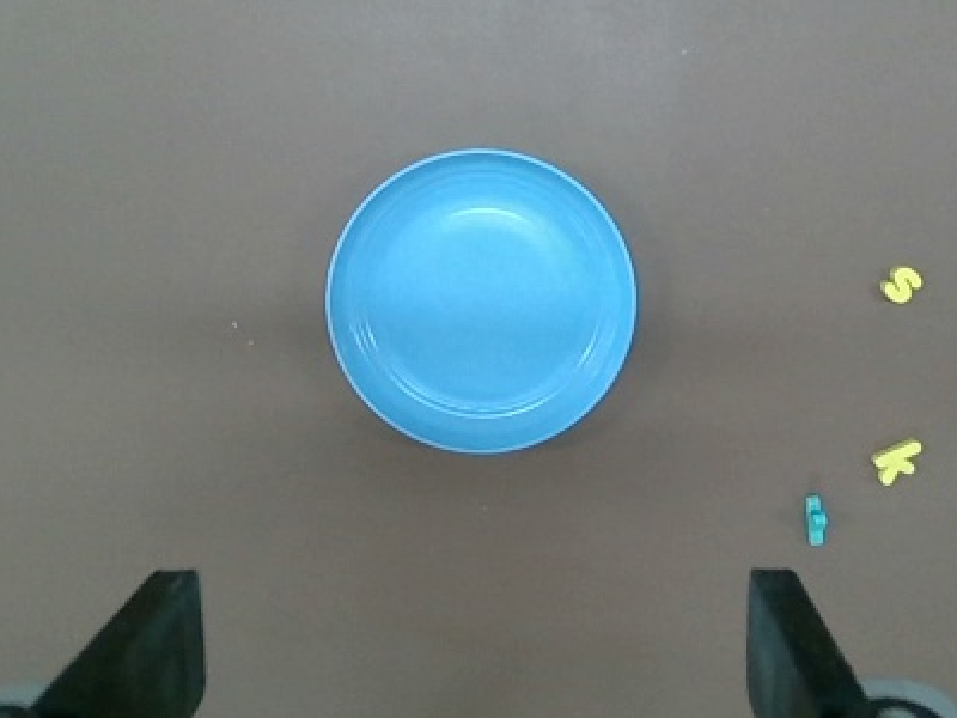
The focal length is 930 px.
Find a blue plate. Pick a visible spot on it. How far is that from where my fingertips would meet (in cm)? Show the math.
Where the fingertips would meet: at (477, 590), depth ≈ 16.4 cm
Blue plate: at (484, 276), depth ≈ 60.9 cm
Forward = object depth - fingertip depth = 60.9 - 16.4 = 44.5 cm
Right of the fingertips ≈ -2.3 cm
Down from the fingertips ≈ -3.9 cm
Distance = sqrt(forward^2 + right^2 + down^2) = sqrt(44.5^2 + (-2.3)^2 + (-3.9)^2) = 44.7 cm
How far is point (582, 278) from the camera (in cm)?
60.9
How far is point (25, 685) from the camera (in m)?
0.638
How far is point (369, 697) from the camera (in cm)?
64.6
